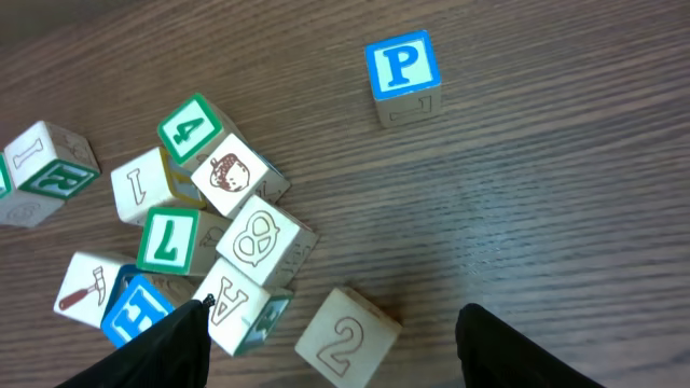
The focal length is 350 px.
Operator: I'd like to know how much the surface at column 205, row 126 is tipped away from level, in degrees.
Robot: 1°
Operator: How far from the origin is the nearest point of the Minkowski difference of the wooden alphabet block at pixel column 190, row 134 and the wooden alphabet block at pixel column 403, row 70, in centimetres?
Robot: 7.3 cm
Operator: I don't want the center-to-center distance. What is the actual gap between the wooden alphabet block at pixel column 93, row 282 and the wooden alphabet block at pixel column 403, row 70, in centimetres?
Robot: 13.8 cm
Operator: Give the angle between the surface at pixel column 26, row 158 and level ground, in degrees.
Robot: 0°
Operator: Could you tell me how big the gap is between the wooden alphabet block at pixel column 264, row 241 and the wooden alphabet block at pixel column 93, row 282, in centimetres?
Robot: 4.9 cm
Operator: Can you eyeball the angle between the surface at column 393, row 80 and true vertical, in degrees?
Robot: 89°
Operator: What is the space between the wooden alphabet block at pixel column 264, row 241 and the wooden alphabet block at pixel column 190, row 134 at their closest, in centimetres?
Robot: 3.6 cm
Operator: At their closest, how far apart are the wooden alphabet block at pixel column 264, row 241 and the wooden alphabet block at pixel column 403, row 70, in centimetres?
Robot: 6.2 cm
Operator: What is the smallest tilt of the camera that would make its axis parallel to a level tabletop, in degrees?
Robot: 71°
